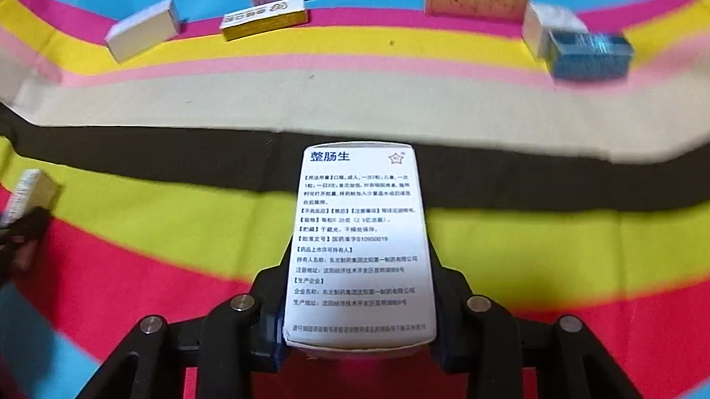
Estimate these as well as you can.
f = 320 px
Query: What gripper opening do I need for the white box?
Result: roughly 1.5 inches
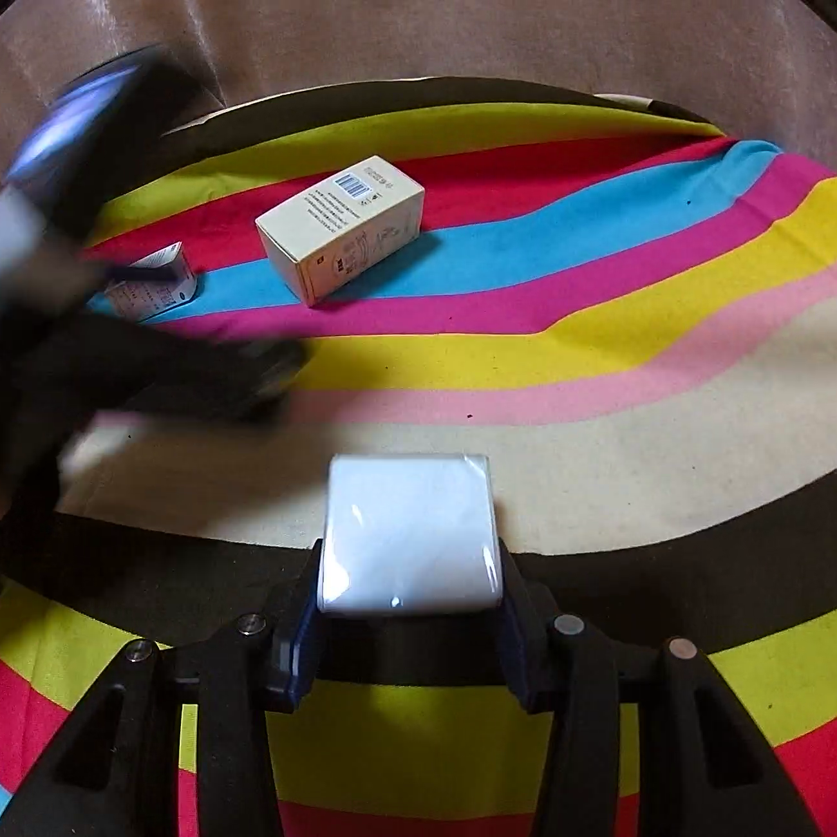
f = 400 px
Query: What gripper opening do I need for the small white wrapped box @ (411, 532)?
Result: roughly 1.7 inches
